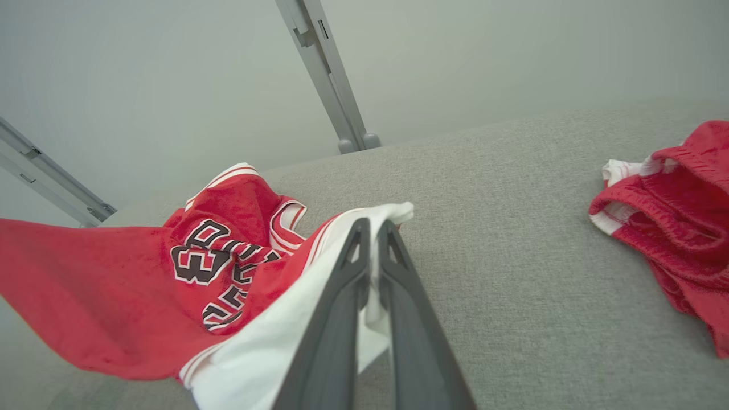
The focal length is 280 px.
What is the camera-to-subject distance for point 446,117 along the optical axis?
0.671 meters

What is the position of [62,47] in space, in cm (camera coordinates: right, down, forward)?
(-72.1, -37.6, 62.4)

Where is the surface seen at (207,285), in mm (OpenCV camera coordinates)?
(-141, 74, 252)

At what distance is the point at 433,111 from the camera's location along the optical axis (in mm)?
664

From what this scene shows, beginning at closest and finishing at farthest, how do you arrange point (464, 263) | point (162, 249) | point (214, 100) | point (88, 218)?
point (464, 263) < point (162, 249) < point (214, 100) < point (88, 218)

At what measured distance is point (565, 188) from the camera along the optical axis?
25.5cm

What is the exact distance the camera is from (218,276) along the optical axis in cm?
25.4

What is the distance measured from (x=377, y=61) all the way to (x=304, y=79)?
0.559ft

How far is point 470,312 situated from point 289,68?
61.5 centimetres

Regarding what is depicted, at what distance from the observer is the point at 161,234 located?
0.280 metres

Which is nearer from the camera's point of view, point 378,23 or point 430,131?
point 378,23

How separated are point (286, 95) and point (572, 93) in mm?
644

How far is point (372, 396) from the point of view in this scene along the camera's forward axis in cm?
18.9

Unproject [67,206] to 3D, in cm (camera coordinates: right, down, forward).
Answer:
(-99.3, 1.1, 89.6)

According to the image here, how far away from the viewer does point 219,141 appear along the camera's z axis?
783 mm

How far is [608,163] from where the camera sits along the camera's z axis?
248 mm

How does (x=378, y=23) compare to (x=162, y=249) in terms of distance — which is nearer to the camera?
(x=162, y=249)

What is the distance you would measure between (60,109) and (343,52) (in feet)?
2.752

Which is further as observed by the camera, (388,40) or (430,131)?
(430,131)

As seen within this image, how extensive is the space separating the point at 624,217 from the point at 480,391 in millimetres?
169

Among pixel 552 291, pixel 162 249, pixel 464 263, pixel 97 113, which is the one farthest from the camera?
pixel 97 113

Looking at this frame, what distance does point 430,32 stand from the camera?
1.792 feet

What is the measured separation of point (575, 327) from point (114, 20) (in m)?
0.925
